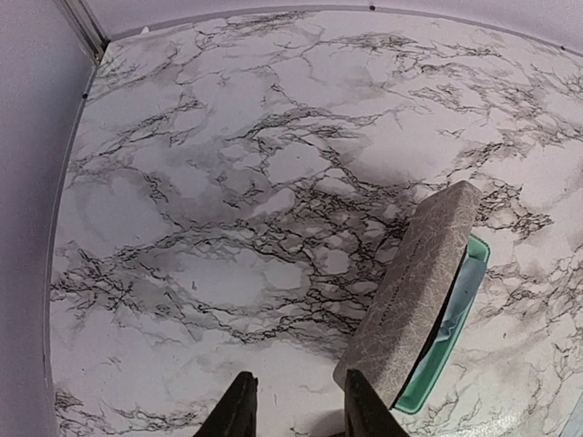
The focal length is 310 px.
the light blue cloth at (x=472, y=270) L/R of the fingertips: right
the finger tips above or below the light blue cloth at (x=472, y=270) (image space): below
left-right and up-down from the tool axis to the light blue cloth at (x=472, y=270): right: 15.1 cm and down: 4.8 cm
